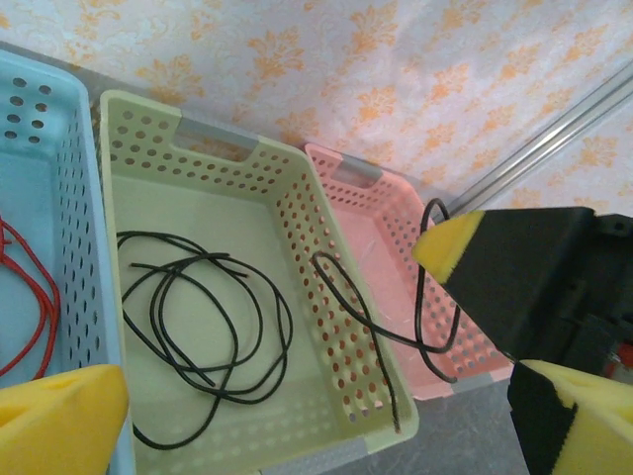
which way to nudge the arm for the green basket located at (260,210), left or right My answer: left.
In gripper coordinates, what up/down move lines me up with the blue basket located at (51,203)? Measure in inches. It's 1.4 in down.
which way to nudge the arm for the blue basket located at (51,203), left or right My answer: left.
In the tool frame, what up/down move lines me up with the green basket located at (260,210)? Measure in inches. Move 3.8 in down.
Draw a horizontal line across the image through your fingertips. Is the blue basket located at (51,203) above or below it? The blue basket located at (51,203) appears above the fingertips in the image.
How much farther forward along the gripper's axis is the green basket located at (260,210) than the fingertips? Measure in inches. Something like 13.8 in.
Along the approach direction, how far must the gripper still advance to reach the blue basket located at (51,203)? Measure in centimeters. Roughly 21.0 cm.
